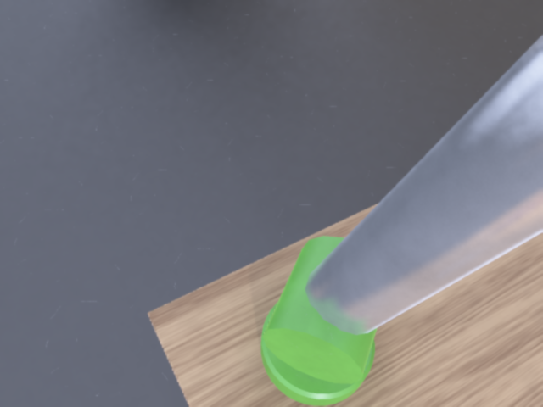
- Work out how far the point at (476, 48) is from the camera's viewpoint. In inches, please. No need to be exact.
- 93 in.
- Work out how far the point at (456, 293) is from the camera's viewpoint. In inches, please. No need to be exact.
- 24 in.
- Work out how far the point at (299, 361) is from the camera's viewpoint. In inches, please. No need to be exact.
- 18 in.
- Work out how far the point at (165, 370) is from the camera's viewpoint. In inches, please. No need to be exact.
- 52 in.
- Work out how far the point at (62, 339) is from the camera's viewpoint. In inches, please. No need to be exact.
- 54 in.
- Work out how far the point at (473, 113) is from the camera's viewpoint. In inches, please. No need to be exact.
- 9 in.
